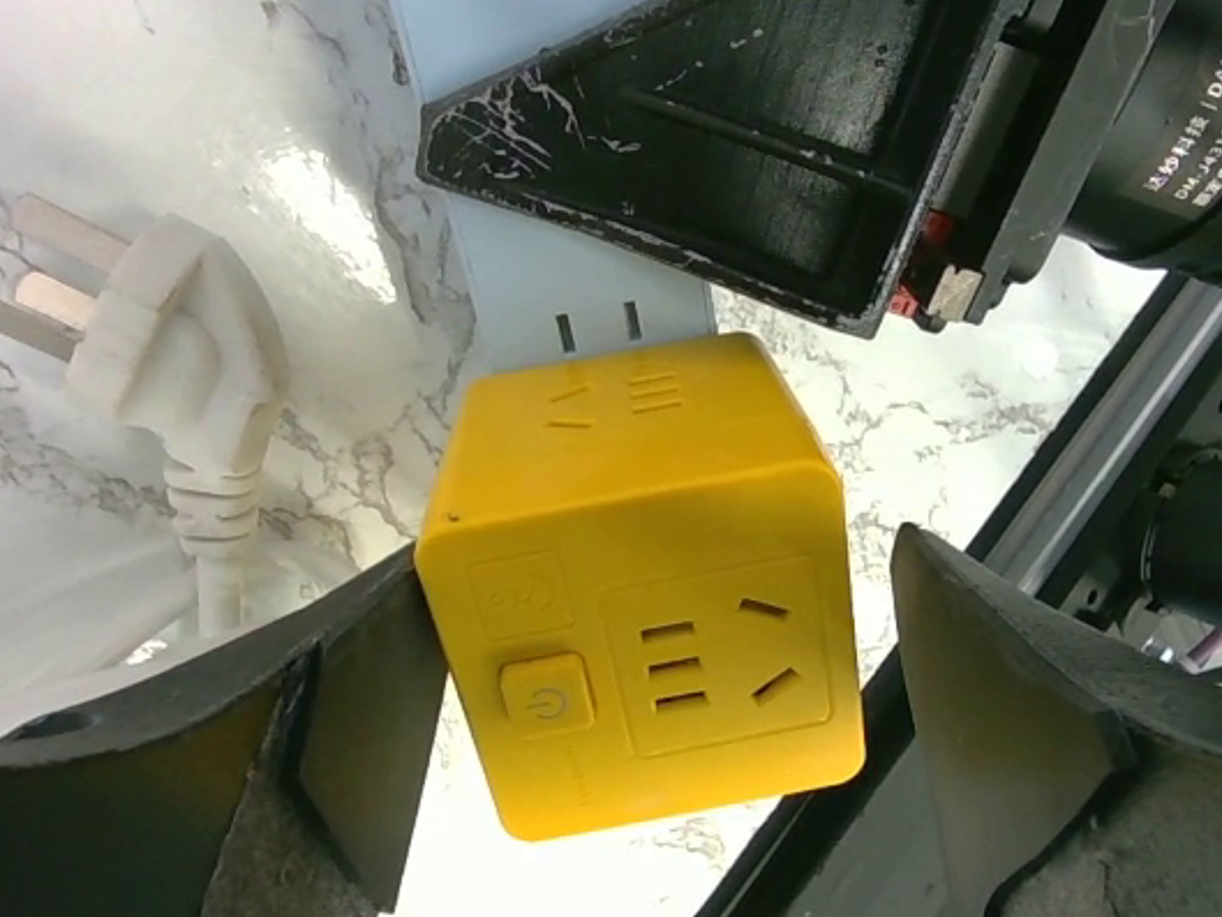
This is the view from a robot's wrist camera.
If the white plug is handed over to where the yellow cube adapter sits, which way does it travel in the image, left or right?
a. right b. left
a
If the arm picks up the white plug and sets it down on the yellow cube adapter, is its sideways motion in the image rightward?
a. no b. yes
b
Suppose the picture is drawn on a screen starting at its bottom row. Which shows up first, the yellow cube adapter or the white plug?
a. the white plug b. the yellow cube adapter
b
